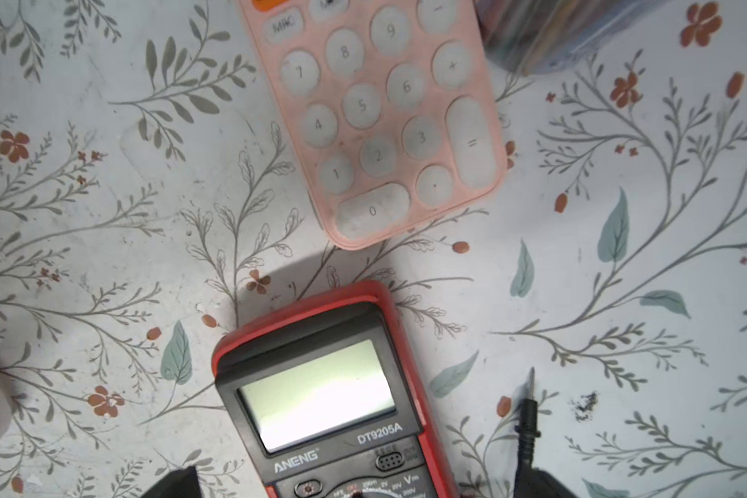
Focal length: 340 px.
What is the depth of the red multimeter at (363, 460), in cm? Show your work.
Real span ≈ 8.3 cm
Edges: (269, 497), (436, 433)
Apparent span = √((436 - 269)² + (497 - 433)²) = 179 px
Distance from the camera = focal length × real span / apparent span = 340 × 8.3 / 179 = 15.8 cm
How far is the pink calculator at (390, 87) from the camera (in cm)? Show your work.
Real span ≈ 9.0 cm
Edges: (285, 127), (484, 52)
Apparent span = √((484 - 285)² + (127 - 52)²) = 213 px
Distance from the camera = focal length × real span / apparent span = 340 × 9.0 / 213 = 14.4 cm
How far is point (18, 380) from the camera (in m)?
0.19
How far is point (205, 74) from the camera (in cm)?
15.7
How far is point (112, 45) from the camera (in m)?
0.15
